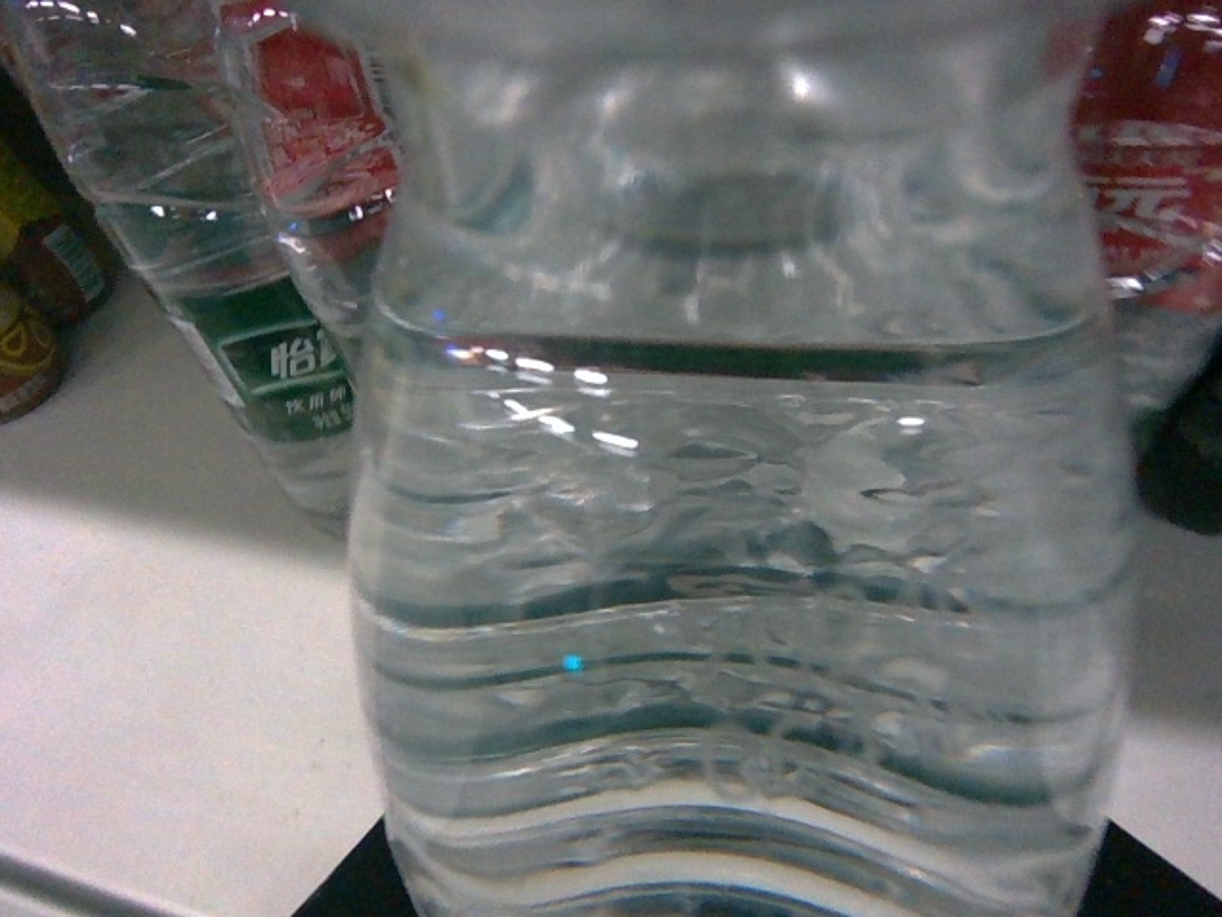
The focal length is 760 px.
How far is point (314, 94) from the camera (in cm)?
13.8
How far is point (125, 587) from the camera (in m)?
0.28
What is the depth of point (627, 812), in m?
0.09
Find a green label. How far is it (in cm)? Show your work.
Pixel: (281, 363)
Endpoints: (229, 294), (326, 434)
Size in the image = sqrt((326 - 229)^2 + (434 - 294)^2) = 170 px
Physical size ≈ 4.9 cm
Depth = focal length * physical size / size in the image = 760 * 4.9 / 170 = 21.9 cm
